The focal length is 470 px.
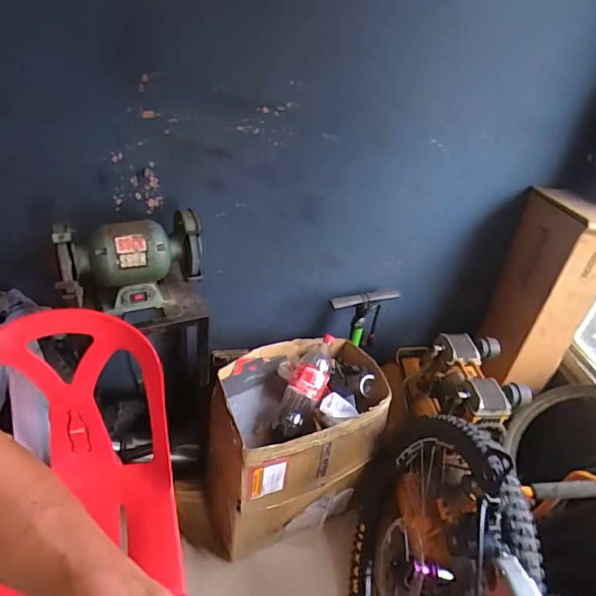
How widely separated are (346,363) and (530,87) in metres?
0.861

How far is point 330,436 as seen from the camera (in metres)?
1.148

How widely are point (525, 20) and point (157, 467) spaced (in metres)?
1.316

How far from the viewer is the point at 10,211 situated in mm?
1156

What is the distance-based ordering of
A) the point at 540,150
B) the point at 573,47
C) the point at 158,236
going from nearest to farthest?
the point at 158,236, the point at 573,47, the point at 540,150

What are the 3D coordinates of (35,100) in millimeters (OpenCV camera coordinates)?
(-531, -399, 920)

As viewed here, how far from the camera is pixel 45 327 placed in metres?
0.920

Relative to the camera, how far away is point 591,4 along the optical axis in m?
1.075

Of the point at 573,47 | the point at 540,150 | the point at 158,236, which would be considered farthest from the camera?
the point at 540,150

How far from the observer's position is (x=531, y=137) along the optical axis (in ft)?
4.103

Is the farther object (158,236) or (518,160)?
(518,160)

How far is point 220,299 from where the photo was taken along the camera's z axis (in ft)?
4.481

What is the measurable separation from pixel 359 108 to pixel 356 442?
0.833 metres

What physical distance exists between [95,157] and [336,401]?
0.855 meters

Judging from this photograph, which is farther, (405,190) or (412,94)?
(405,190)

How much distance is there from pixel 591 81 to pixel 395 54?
536 millimetres

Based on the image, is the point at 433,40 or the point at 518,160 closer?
the point at 433,40

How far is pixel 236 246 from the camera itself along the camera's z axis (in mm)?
1251

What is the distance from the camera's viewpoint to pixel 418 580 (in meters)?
1.019

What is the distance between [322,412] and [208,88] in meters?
0.846

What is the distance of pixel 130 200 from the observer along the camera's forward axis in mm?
1113

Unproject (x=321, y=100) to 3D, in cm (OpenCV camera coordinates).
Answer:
(5.1, -44.3, 104.1)

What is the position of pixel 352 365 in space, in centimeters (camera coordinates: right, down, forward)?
(15.5, 19.3, 136.3)
